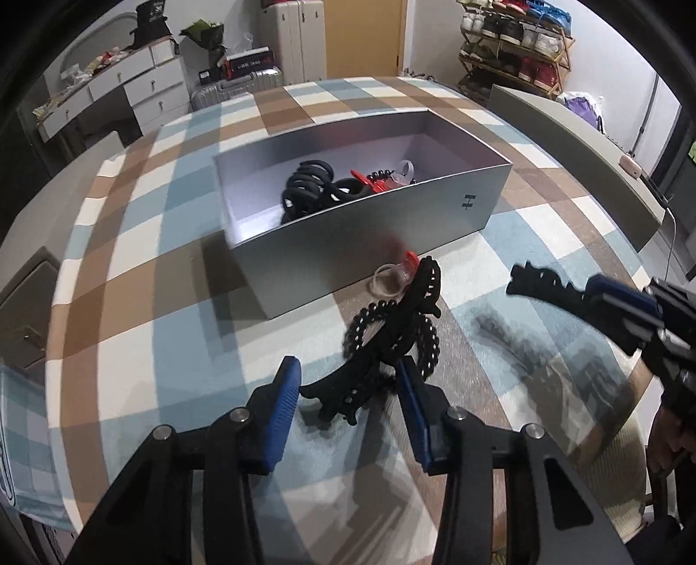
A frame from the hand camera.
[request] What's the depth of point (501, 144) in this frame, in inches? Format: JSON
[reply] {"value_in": 11.7}
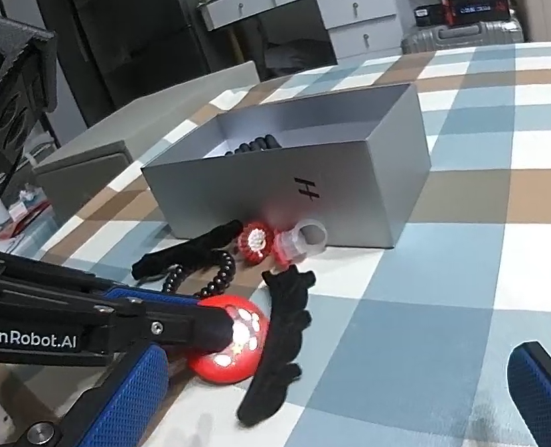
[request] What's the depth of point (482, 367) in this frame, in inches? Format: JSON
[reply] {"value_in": 5.3}
